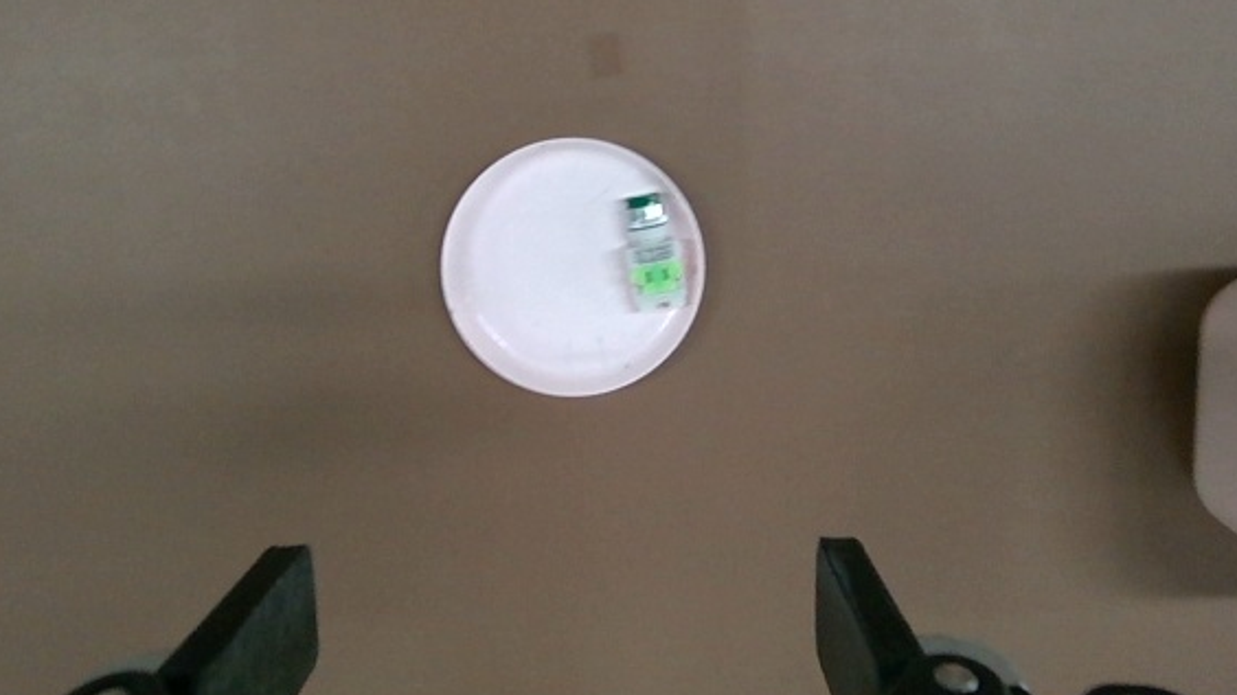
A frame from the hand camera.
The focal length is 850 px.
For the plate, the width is seven inches.
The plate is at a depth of twenty-four inches.
